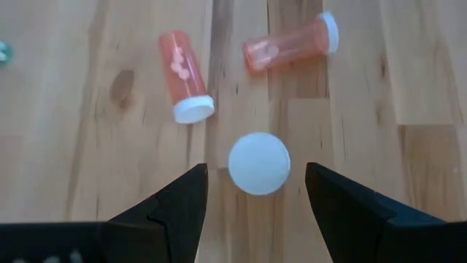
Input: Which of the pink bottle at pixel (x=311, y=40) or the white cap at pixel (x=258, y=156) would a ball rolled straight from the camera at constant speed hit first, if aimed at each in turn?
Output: the white cap
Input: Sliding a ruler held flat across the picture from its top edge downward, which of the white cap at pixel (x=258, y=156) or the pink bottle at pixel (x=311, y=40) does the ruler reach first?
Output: the pink bottle
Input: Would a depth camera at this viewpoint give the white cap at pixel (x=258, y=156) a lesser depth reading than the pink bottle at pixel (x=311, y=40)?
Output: yes
